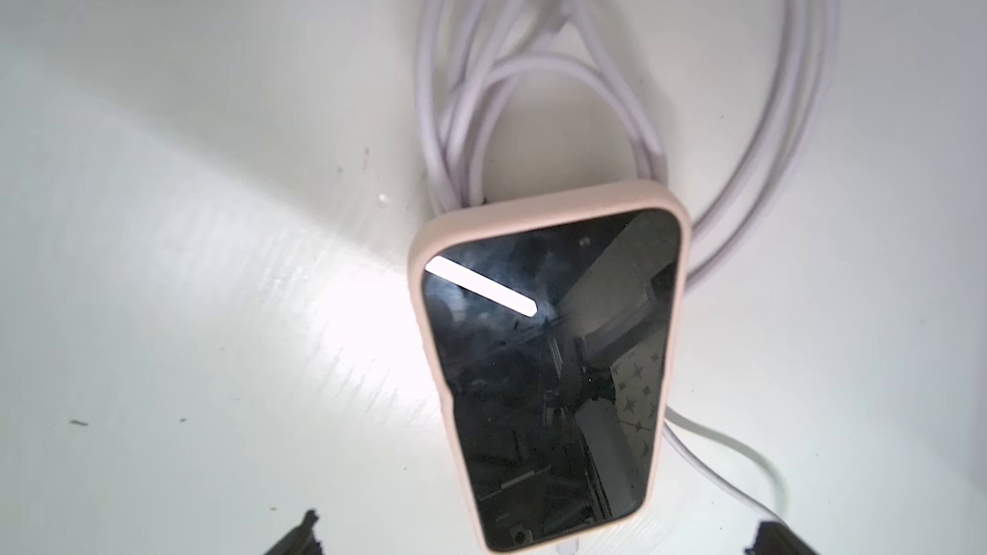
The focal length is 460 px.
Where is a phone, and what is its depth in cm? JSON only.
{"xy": [543, 280], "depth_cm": 11.7}
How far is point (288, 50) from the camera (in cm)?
10.5
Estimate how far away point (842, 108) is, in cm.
14.5
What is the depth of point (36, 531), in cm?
14.8
